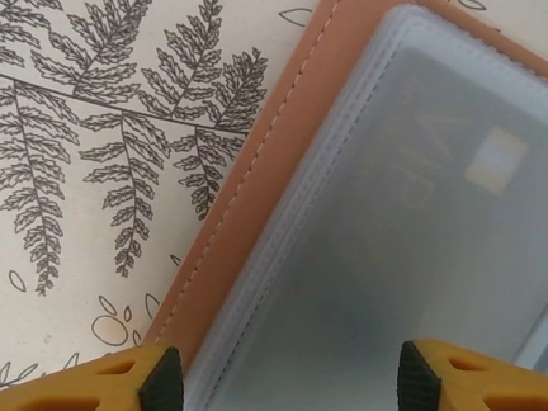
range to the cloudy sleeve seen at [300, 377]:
11.2 cm
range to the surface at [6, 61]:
9.7 cm
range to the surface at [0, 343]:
11.2 cm
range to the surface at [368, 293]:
10.6 cm
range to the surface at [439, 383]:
7.4 cm
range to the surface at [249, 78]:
9.8 cm
